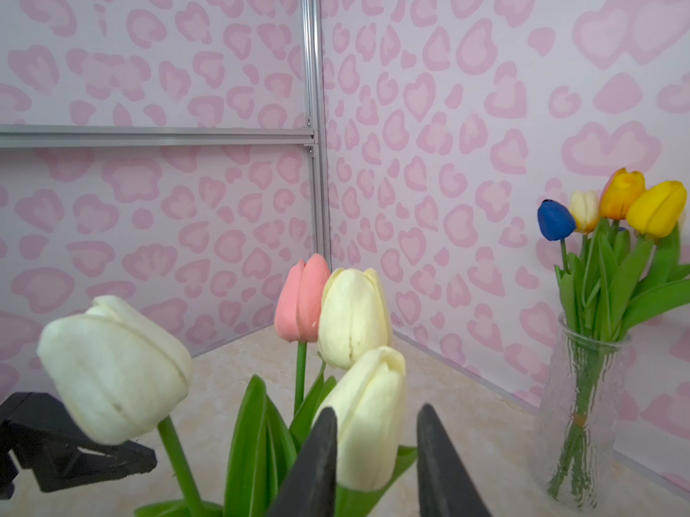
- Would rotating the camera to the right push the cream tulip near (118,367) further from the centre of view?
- Yes
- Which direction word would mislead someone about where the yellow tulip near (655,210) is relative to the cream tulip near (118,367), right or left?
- Left
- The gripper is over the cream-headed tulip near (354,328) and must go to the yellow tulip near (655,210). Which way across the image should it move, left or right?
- Right
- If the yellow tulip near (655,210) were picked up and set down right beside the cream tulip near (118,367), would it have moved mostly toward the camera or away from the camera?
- Toward the camera
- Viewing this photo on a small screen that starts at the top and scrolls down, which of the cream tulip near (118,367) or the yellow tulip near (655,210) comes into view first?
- The yellow tulip
